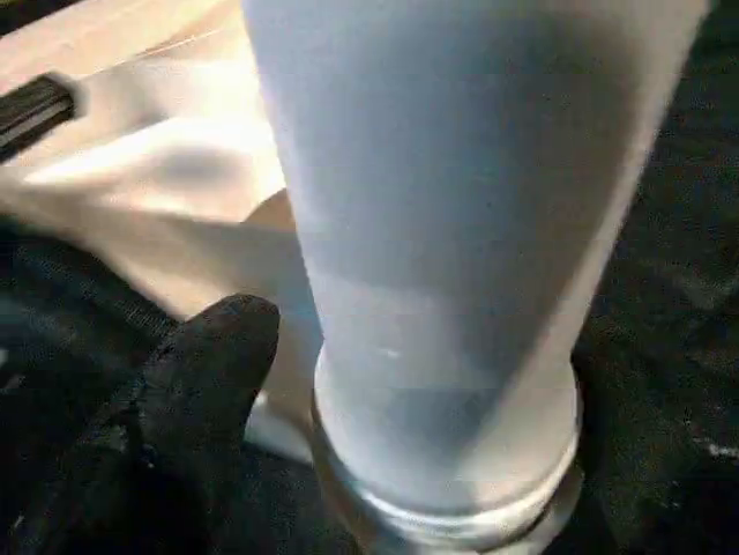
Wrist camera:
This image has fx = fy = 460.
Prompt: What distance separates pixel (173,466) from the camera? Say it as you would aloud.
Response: Sixty-two millimetres

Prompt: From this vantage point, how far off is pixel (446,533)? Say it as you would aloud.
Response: Seventy-seven millimetres

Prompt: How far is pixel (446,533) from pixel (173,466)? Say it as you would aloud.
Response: Forty-six millimetres

